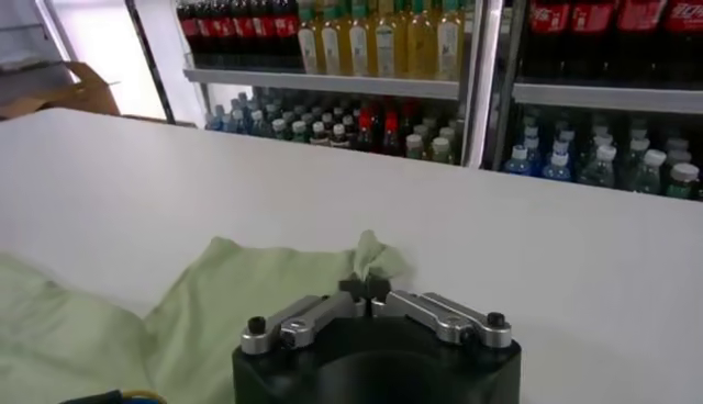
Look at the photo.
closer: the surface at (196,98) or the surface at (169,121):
The surface at (169,121)
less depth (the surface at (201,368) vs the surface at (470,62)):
The surface at (201,368)
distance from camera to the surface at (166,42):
204.4 cm
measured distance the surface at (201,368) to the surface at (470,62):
66.6 cm
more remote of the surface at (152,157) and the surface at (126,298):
The surface at (152,157)
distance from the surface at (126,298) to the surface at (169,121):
111.3 cm
